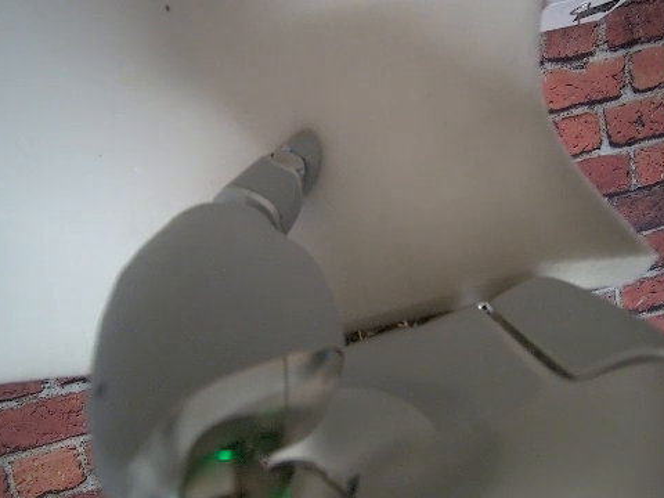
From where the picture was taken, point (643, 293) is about 0.520 m away.
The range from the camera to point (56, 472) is 0.437 m.
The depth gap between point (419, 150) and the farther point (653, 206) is 0.386 m.
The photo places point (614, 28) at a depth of 0.474 m.
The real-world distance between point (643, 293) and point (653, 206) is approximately 0.138 m.
